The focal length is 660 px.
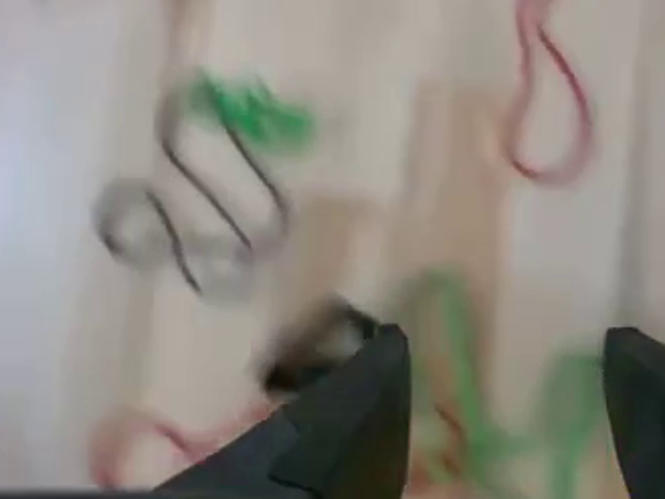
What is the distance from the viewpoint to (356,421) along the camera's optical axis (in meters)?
0.07

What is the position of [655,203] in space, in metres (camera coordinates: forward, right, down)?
(0.230, 0.121, -0.018)

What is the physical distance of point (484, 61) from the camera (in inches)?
9.92

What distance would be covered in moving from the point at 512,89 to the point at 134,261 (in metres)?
0.17

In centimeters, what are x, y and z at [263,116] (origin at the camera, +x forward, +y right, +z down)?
(27.5, -2.7, -5.4)

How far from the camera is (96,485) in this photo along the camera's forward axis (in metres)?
0.28

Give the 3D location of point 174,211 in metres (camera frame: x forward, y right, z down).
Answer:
(0.282, -0.062, -0.016)

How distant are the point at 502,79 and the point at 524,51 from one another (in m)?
0.01

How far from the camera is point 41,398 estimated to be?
11.44 inches

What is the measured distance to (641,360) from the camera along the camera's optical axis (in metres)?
0.09

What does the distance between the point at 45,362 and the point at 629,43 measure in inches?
10.53

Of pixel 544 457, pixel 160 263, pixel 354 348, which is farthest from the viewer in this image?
pixel 160 263

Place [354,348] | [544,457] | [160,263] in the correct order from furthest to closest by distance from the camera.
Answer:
[160,263] → [354,348] → [544,457]

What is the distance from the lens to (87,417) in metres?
0.28

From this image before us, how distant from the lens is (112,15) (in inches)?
11.68

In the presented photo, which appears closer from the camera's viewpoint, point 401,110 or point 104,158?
point 401,110

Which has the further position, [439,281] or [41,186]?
[41,186]

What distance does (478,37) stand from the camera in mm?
253

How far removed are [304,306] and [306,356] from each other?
0.065ft

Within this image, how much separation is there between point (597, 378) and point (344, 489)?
0.634 ft

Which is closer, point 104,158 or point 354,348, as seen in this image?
point 354,348

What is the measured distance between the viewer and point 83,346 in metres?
0.29

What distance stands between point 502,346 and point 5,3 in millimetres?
259
